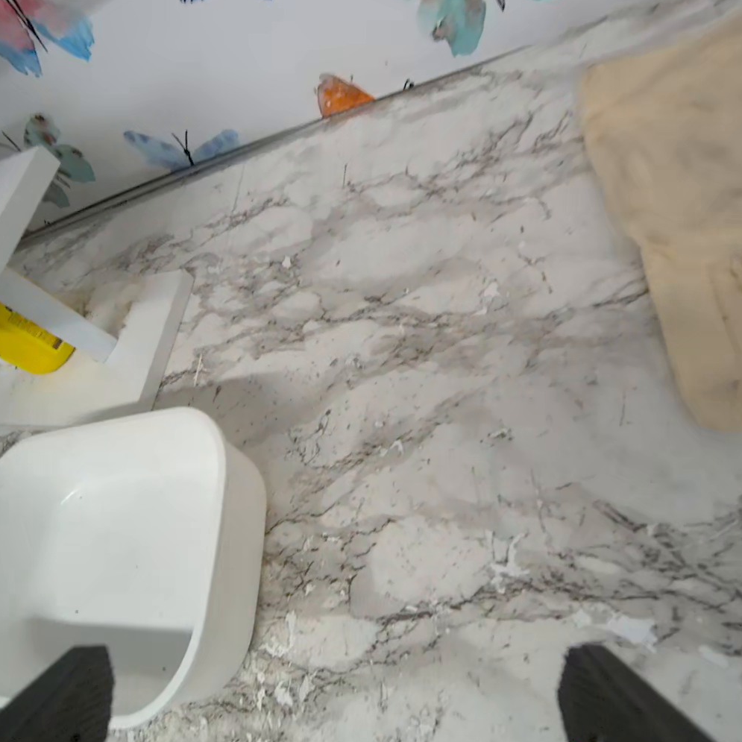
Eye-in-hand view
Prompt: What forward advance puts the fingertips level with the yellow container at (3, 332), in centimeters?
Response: 34.6 centimeters

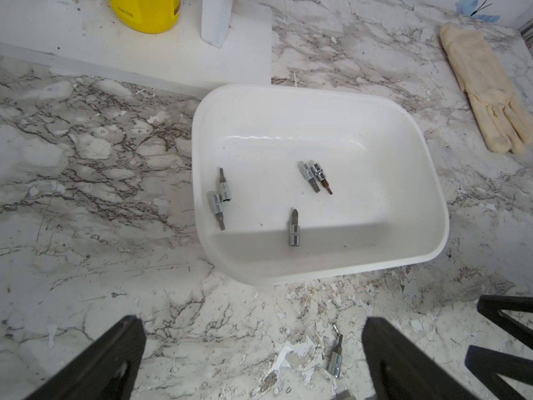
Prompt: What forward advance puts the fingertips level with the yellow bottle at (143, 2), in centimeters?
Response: 21.5 centimeters

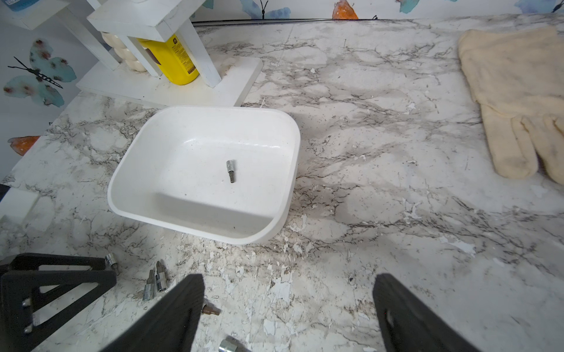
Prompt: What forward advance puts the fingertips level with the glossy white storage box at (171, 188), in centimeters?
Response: 20.9 centimeters

